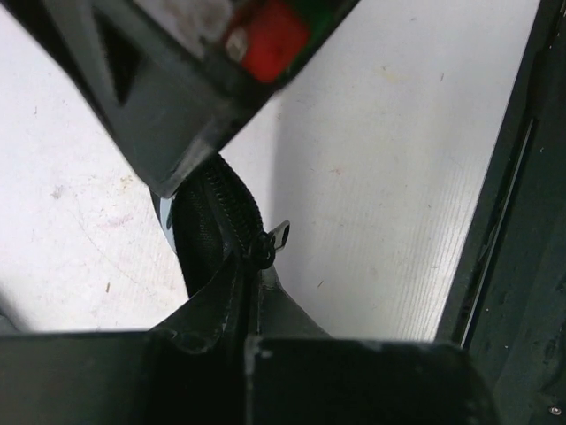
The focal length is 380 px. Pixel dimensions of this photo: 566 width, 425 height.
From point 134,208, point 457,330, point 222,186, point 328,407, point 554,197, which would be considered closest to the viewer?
point 328,407

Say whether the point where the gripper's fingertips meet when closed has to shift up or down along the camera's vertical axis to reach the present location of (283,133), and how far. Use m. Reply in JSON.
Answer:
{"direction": "up", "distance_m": 0.096}

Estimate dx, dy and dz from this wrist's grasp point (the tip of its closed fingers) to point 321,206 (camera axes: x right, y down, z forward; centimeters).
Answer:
(4.9, -2.4, 22.3)

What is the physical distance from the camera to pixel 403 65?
1.146ft

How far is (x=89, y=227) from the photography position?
1.425 feet

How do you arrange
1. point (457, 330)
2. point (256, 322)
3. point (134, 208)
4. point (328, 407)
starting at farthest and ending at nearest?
point (134, 208) → point (457, 330) → point (256, 322) → point (328, 407)

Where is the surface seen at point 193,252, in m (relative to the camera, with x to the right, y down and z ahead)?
(-0.029, 0.013, 0.120)

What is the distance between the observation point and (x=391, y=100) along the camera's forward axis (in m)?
0.35

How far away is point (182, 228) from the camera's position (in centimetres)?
11.7

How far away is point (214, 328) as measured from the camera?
0.08m

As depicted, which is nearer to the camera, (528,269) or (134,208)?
(528,269)

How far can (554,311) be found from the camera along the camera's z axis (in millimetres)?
329

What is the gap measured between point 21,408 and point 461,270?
14.39 inches

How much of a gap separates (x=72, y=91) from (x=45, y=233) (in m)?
0.17

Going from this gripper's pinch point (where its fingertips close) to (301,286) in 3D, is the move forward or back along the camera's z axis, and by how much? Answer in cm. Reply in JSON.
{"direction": "forward", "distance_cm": 23.0}

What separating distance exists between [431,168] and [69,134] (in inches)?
15.58

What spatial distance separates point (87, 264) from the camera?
0.44 metres

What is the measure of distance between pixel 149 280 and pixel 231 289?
346 millimetres

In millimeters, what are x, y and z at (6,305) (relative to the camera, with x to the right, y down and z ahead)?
(-355, 120, 468)

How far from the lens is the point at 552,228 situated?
1.075 ft

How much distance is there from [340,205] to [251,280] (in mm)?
264

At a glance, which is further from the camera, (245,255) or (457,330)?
(457,330)

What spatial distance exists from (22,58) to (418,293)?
52.0 centimetres

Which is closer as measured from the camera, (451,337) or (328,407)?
(328,407)

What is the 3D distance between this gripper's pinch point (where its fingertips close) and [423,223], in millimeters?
245

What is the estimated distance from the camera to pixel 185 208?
11.4 centimetres

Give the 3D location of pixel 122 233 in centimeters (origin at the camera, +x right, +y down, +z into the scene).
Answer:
(-18.2, 2.4, 42.4)
